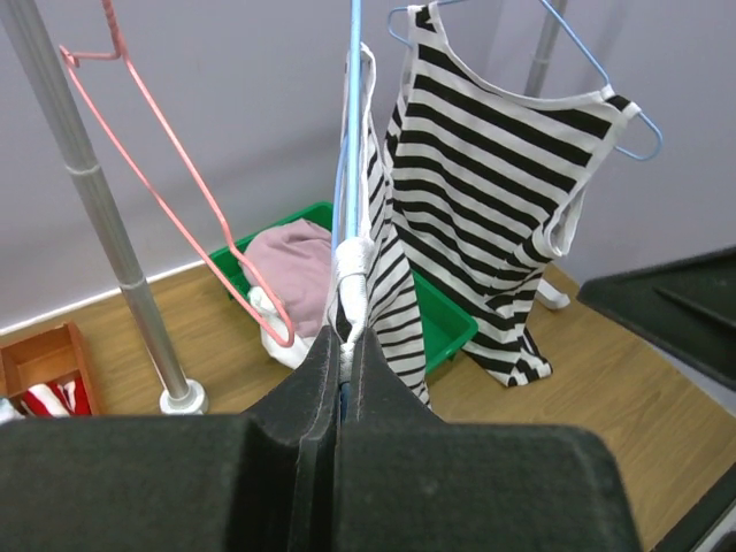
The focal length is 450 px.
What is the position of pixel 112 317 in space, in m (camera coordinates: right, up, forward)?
(-0.403, -0.057, 0.696)

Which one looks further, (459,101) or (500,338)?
(500,338)

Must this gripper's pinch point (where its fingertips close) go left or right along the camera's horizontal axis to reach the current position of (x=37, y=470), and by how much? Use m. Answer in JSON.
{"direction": "left", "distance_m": 0.017}

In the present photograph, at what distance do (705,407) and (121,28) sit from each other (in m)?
0.940

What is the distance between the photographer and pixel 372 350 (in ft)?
0.390

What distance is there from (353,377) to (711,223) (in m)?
0.727

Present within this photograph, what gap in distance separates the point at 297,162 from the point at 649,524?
72.7 centimetres

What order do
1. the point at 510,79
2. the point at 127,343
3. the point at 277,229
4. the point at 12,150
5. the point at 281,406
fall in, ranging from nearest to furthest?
the point at 281,406, the point at 12,150, the point at 127,343, the point at 277,229, the point at 510,79

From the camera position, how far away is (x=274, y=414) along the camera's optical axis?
78mm

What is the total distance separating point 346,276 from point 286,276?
1.940ft

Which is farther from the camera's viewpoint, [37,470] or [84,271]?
[84,271]

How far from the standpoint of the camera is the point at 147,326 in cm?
46.3

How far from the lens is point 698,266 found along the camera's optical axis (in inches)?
8.07

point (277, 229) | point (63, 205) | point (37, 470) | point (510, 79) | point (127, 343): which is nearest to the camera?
point (37, 470)

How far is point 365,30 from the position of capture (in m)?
0.678

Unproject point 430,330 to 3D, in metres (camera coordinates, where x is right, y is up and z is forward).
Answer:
(0.095, -0.079, 0.723)

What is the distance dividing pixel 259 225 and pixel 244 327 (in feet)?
0.679

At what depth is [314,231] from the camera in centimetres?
75.7

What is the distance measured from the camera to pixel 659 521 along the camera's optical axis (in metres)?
0.559

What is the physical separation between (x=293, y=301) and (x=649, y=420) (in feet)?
1.818

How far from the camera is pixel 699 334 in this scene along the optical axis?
0.657 ft

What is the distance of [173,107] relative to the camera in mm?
599

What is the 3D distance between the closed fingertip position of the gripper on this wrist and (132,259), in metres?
0.330

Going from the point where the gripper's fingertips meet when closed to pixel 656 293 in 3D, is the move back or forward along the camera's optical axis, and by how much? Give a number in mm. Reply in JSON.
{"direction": "forward", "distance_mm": 66}

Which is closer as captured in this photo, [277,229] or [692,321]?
[692,321]

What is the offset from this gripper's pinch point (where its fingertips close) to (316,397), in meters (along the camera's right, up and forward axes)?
(-0.004, -0.004, -0.062)

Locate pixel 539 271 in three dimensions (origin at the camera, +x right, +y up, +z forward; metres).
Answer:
(0.240, 0.013, 0.638)
